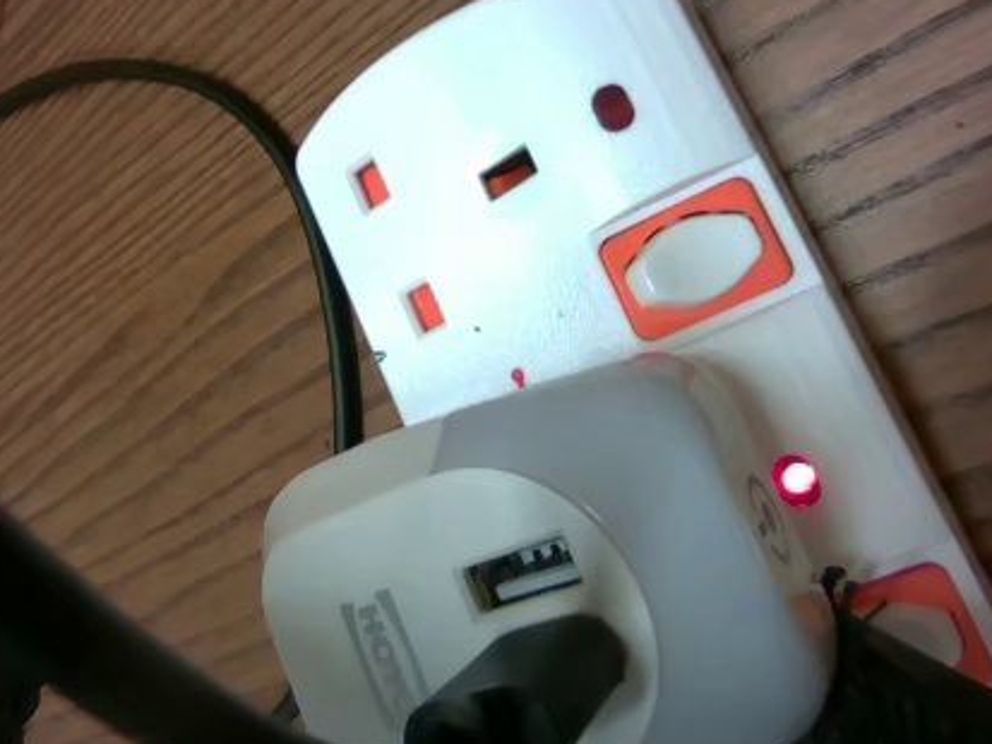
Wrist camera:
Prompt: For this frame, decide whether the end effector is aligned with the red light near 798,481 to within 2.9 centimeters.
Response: no

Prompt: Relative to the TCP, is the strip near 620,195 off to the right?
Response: yes

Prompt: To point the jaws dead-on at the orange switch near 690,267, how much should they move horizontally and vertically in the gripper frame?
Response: right: 3.6 centimeters and up: 3.9 centimeters

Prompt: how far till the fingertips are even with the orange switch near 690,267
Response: around 2.7 centimeters

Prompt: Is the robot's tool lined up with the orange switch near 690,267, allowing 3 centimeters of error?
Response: no

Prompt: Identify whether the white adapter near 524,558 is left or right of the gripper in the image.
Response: right

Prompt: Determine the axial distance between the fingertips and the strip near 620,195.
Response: around 3.4 centimeters

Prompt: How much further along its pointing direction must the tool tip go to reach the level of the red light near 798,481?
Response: around 1.2 centimeters

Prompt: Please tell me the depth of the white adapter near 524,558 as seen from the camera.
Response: around 8.3 centimeters

